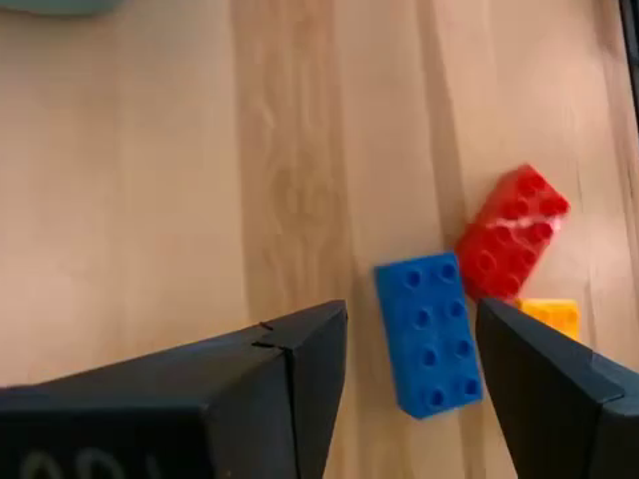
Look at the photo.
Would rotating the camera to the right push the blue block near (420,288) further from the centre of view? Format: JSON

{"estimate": "no"}

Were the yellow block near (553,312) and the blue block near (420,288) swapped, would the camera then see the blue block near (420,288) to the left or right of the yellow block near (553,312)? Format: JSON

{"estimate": "right"}

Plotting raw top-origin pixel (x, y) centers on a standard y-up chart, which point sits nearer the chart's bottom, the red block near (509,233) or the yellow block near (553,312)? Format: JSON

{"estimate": "the red block"}

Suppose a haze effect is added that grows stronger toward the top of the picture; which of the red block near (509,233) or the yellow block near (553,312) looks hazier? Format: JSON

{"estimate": "the red block"}

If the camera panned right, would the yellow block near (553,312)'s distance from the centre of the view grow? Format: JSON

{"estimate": "no"}

